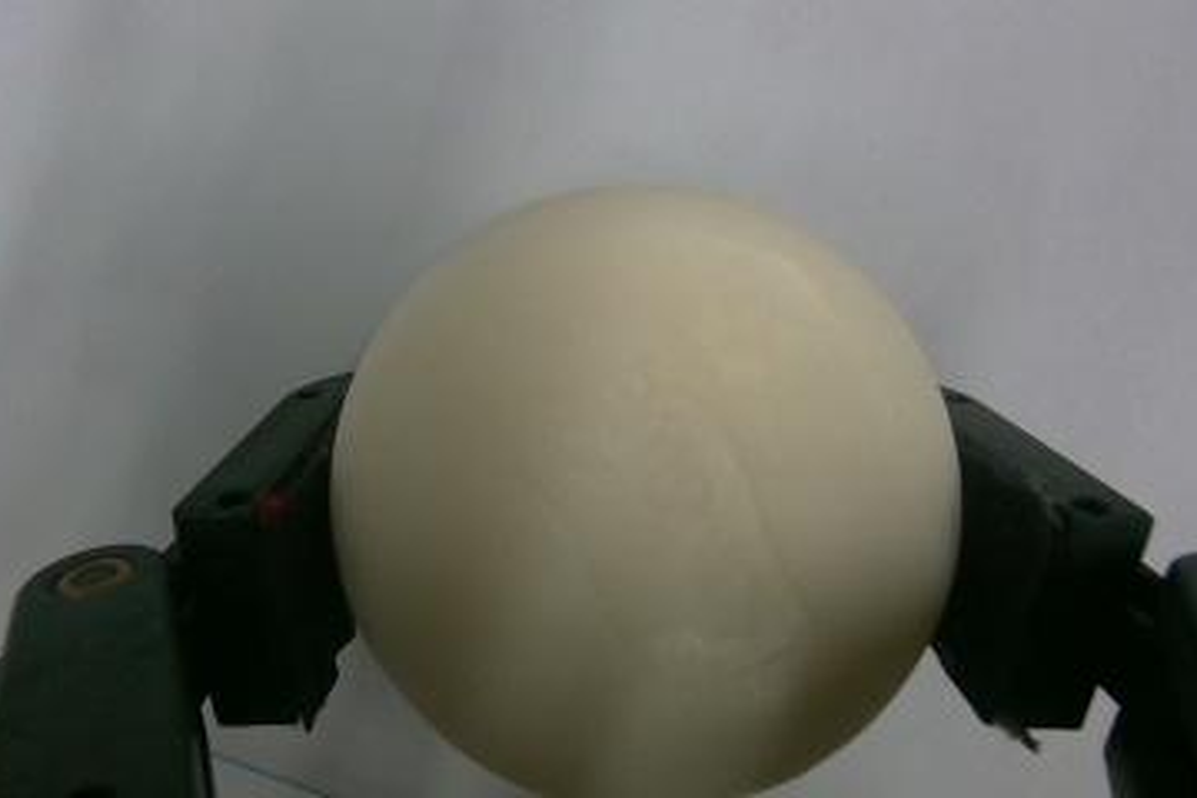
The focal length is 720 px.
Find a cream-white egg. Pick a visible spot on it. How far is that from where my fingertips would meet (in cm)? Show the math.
Where the fingertips would meet: at (617, 447), depth ≈ 11.4 cm
Cream-white egg: at (646, 493), depth ≈ 6.7 cm
Forward = object depth - fingertip depth = 6.7 - 11.4 = -4.7 cm
Right of the fingertips ≈ -0.1 cm
Down from the fingertips ≈ 0.1 cm
Total distance = √(forward² + right² + down²) = √((-4.7)² + (-0.1)² + 0.1²) = 4.7 cm
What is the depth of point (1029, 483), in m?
0.070
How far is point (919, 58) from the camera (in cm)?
9.8
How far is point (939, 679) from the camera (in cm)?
11.0
